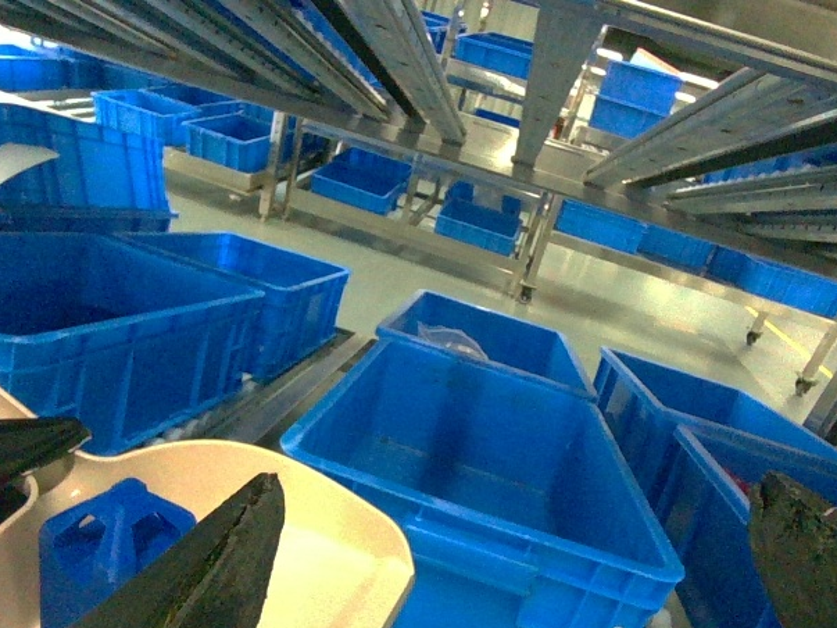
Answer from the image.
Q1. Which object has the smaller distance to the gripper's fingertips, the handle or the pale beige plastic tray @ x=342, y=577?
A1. the pale beige plastic tray

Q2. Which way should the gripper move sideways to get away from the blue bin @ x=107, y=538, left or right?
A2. right

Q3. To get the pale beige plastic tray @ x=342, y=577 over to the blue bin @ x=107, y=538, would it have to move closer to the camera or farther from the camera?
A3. closer

